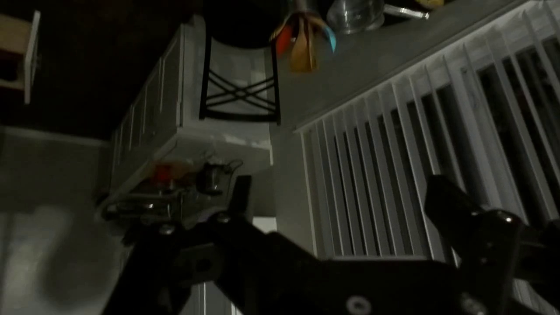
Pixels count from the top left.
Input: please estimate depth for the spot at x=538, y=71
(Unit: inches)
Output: 42.0 inches
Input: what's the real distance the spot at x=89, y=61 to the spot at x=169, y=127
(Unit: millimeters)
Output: 1266 millimeters
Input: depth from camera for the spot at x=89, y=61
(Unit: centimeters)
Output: 269.7 centimeters
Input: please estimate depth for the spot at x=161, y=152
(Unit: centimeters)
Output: 216.6 centimeters
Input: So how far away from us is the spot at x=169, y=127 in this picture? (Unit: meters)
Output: 2.055 meters
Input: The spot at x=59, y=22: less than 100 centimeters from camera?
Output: no
